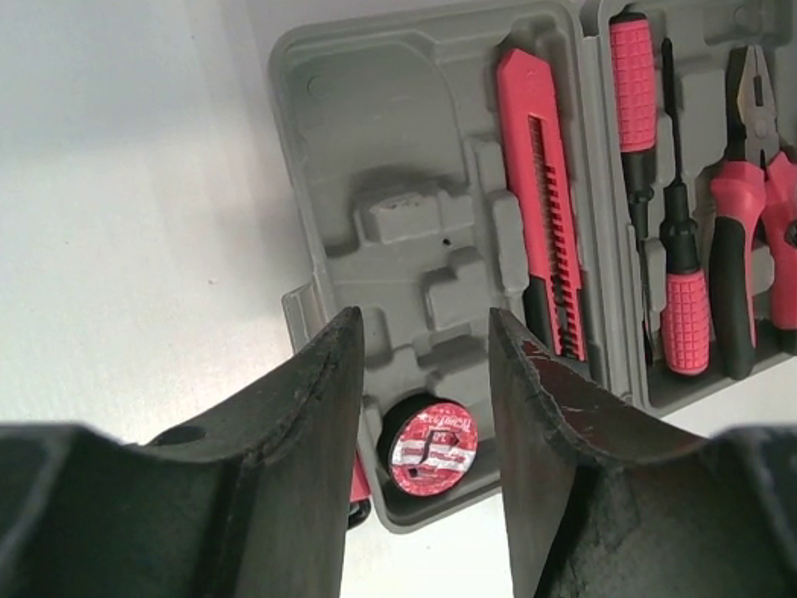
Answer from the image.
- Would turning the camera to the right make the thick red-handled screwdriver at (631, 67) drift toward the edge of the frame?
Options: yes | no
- no
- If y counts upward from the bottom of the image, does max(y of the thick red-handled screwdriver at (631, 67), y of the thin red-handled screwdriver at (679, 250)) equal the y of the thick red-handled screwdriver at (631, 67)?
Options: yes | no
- yes
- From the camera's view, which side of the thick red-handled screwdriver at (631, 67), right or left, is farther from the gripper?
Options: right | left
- right
